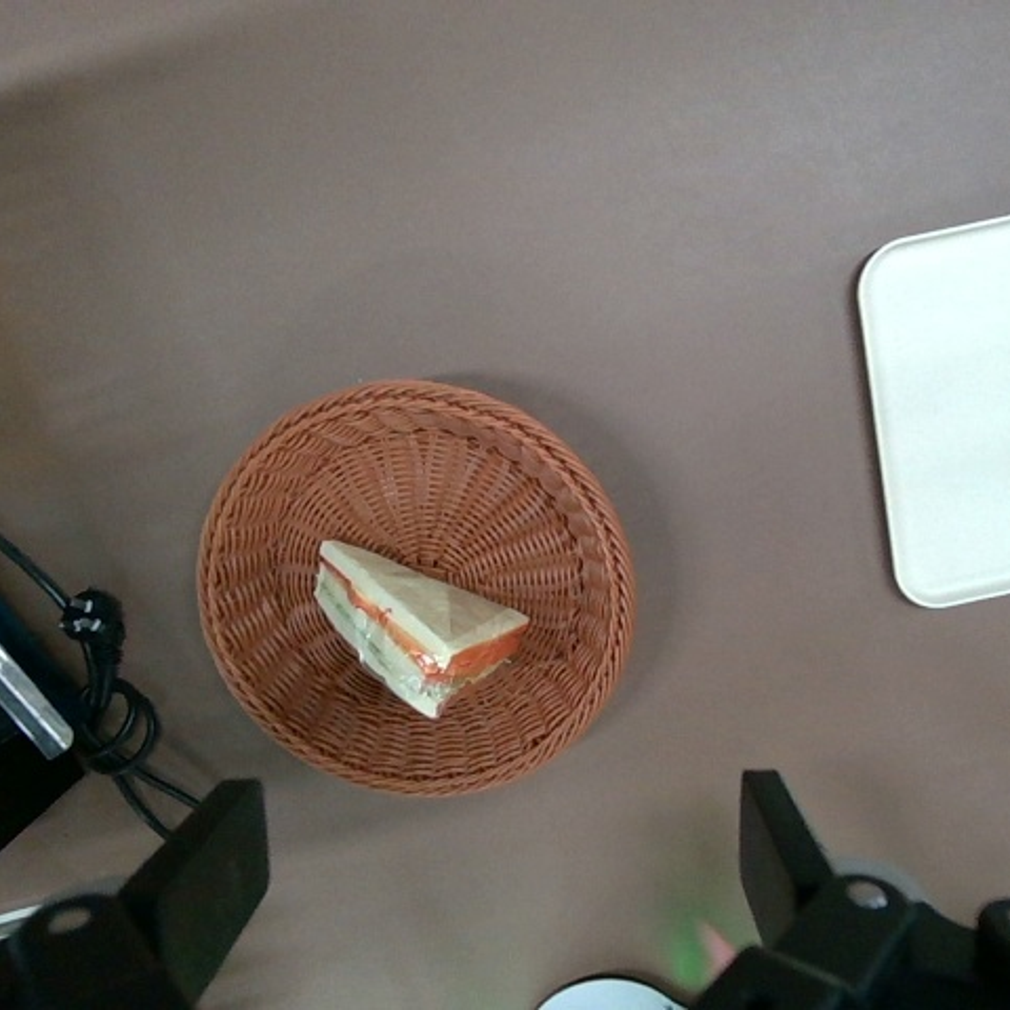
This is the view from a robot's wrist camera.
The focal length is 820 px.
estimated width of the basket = 29.0 centimeters.
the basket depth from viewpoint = 56.4 centimeters.
